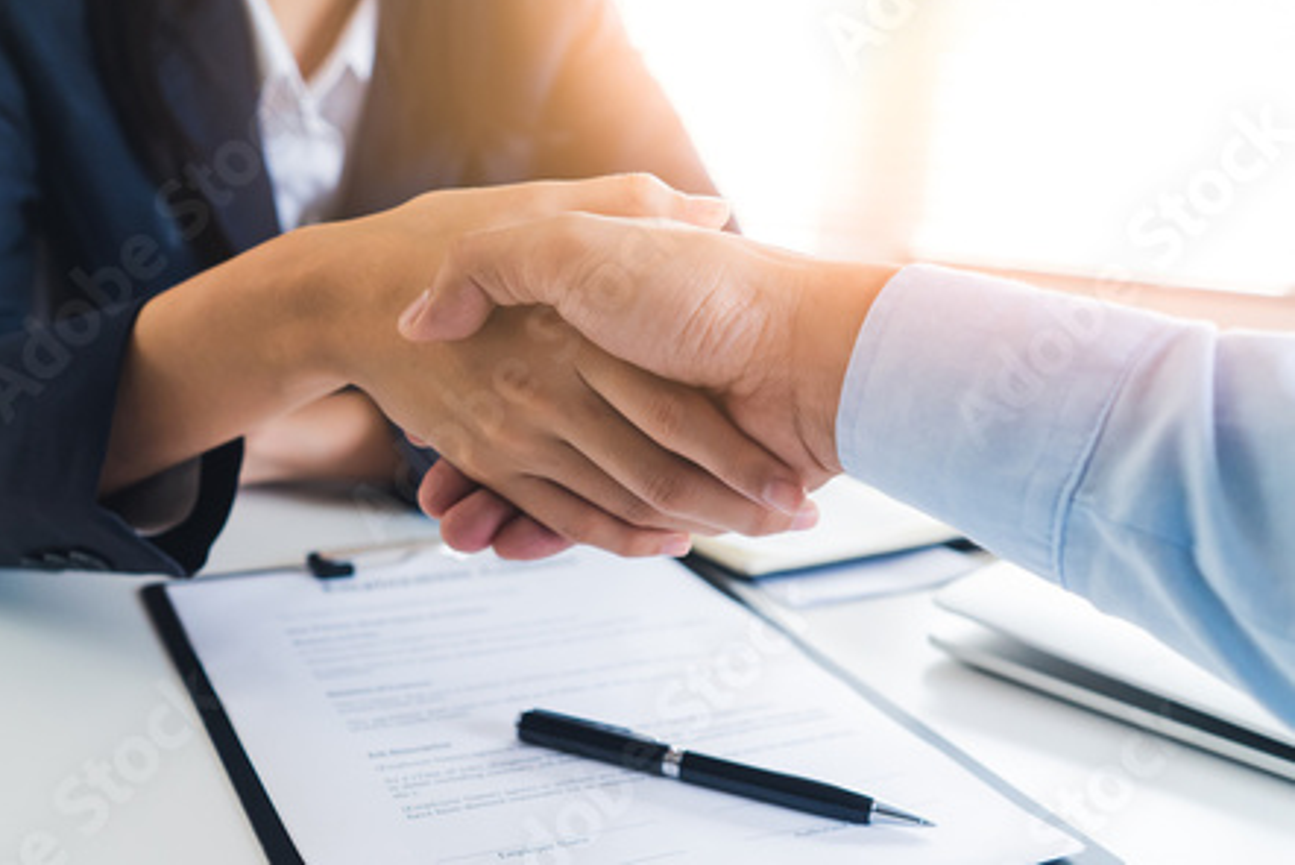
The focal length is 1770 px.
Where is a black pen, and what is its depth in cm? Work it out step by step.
Pixel: (704, 769)
Edge pixels: (517, 722), (933, 825)
Apparent span = sqrt((933 - 517)**2 + (825 - 722)**2) = 429 px
Real span ~ 11.9 cm
Distance = focal length * real span / apparent span = 1770 * 11.9 / 429 = 49.1 cm
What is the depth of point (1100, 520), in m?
0.454
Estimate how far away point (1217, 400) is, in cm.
44.2
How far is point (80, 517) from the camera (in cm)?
57.7
